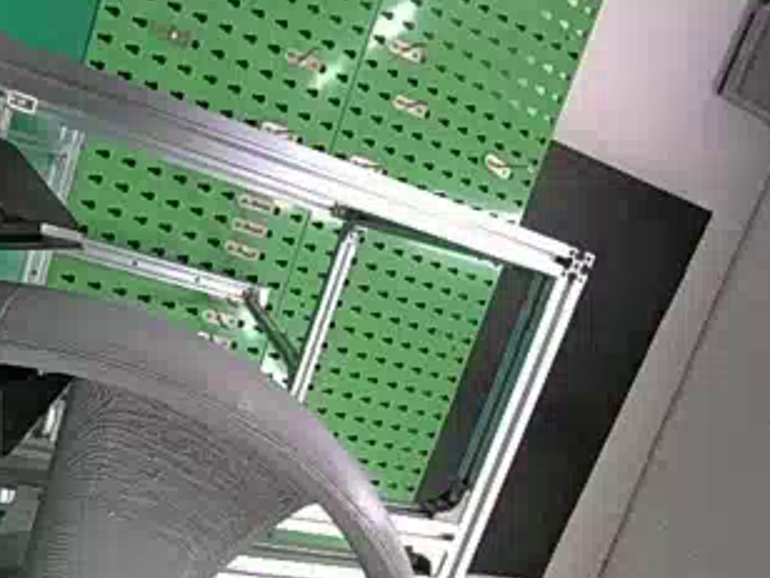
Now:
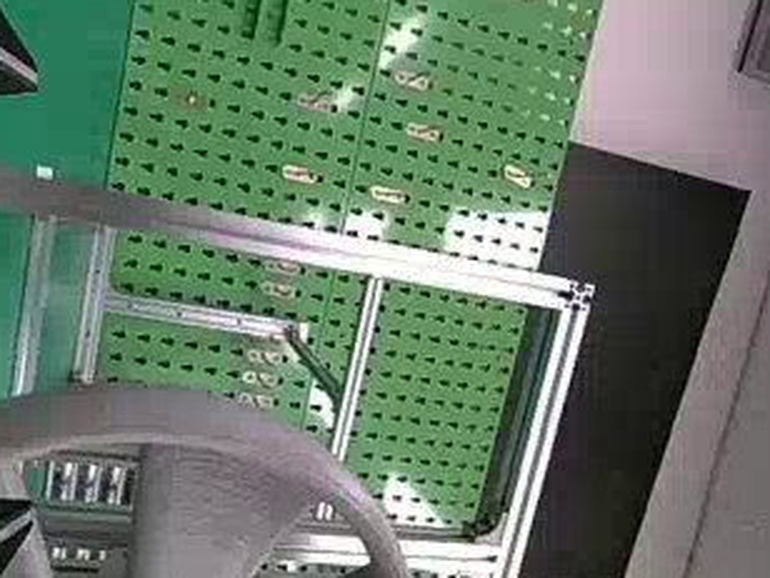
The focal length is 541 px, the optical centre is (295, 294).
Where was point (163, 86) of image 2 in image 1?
[143, 16]
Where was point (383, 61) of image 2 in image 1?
[379, 26]
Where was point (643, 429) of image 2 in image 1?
[581, 431]
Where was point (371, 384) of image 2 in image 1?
[326, 358]
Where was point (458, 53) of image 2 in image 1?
[456, 30]
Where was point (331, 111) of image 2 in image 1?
[319, 71]
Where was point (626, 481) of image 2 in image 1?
[558, 479]
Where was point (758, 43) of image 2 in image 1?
[740, 69]
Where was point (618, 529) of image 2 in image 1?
[545, 524]
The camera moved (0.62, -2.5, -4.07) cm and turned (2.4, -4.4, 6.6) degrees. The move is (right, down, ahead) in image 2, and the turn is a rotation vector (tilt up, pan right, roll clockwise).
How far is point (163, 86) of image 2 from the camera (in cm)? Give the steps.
Same point in image 1: (143, 16)
Lens distortion: small
Without the rotation = (143, 16) rotated by (-2.4, 4.4, -6.6) degrees = (161, 65)
Disparity in y = 65 - 86 = -21 px
Pixels from centre = 65 - 294 = -229 px
Depth = (focal length * move down - pixels from centre * move ahead) / disparity = (541 * (-2.5) - (-229) * (-4.07)) / (-21) = (-1352.5 - 932.03) / (-21) = -2284.53 / (-21) = 108.8 cm
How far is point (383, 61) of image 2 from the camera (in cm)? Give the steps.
Same point in image 1: (379, 26)
Lens distortion: small
Without the rotation = (379, 26) rotated by (-2.4, 4.4, -6.6) degrees = (390, 40)
Disparity in y = 40 - 61 = -21 px
Pixels from centre = 40 - 294 = -254 px
Depth = (focal length * move down - pixels from centre * move ahead) / disparity = (541 * (-2.5) - (-254) * (-4.07)) / (-21) = (-1352.5 - 1033.78) / (-21) = -2386.28 / (-21) = 113.6 cm
